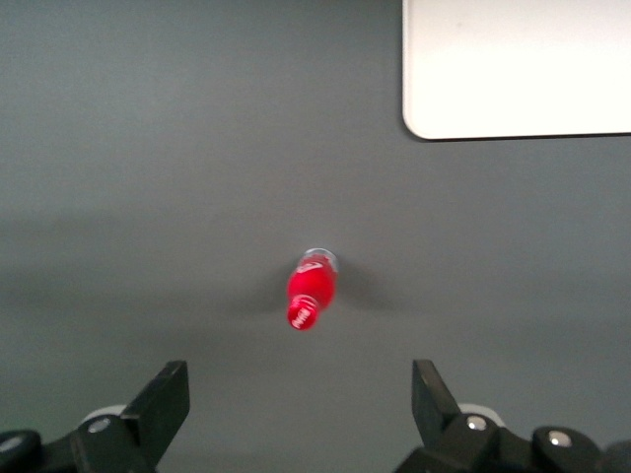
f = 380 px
Can you tell how far the bottle at (310, 289) is from the camera?
[A] 377 millimetres
[B] 794 millimetres
[A]
